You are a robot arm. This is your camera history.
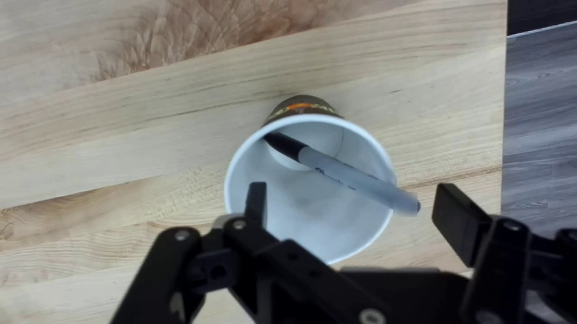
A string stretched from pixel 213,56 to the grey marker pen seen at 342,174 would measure 134 millimetres.
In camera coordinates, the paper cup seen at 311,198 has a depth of 243 millimetres.
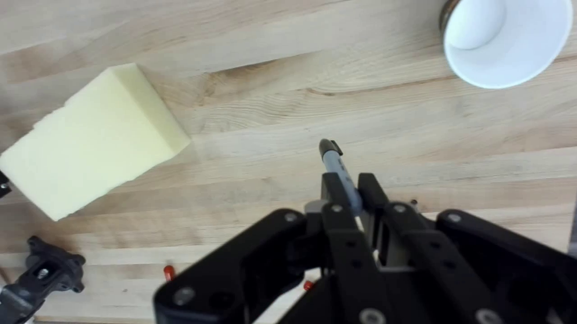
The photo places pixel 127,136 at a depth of 453 millimetres.
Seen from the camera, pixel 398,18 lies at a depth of 369 millimetres.
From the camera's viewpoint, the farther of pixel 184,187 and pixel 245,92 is pixel 184,187.
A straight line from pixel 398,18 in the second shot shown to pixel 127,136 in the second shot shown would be 376 millimetres long.
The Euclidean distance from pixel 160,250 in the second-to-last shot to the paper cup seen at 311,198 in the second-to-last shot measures 152 millimetres.
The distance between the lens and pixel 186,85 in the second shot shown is 457 millimetres.
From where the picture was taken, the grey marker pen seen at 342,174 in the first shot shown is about 193 millimetres away.
